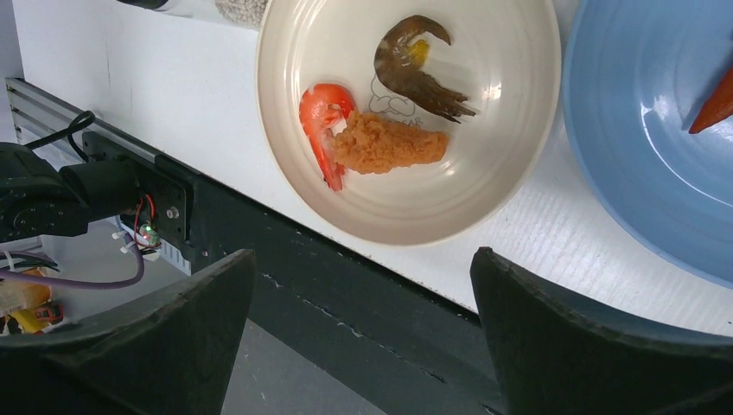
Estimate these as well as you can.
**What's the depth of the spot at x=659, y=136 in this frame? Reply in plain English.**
Close to 178 mm.

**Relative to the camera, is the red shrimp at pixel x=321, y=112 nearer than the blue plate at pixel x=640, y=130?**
No.

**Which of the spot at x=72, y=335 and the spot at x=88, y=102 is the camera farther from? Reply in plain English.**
That's the spot at x=88, y=102.

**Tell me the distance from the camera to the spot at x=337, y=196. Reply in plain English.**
It's 279 mm away.

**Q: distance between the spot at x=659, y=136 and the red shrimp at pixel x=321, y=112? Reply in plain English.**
Somewhere around 197 mm.

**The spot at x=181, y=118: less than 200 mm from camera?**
No.

